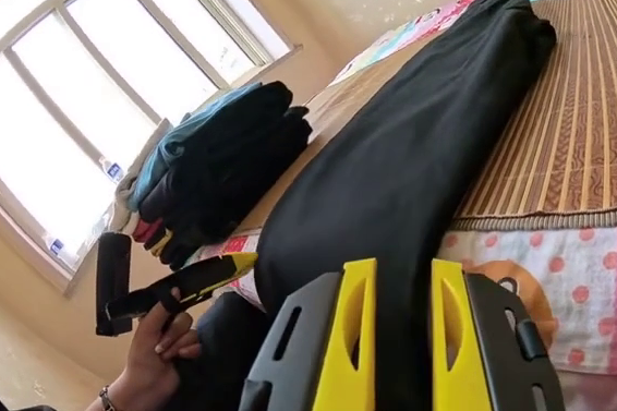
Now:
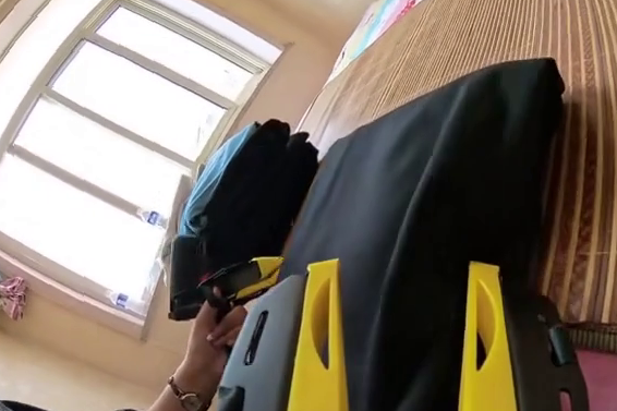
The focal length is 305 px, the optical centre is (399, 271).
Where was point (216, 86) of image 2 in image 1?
[216, 63]
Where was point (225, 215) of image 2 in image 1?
[202, 154]
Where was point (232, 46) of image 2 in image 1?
[245, 30]
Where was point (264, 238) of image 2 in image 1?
[232, 193]
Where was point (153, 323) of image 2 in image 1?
[80, 281]
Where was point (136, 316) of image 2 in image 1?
[66, 269]
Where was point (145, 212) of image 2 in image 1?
[108, 162]
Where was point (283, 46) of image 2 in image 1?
[293, 46]
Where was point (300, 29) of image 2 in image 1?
[312, 36]
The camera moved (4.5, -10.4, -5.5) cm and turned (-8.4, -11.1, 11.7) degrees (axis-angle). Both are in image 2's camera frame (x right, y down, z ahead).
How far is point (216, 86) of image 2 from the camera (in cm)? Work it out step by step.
In image 1: (216, 63)
Lens distortion: too large to triangulate
Depth by eye ≈ 158.1 cm
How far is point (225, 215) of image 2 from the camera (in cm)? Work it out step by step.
In image 1: (202, 154)
Lens distortion: too large to triangulate
Depth by eye ≈ 56.9 cm
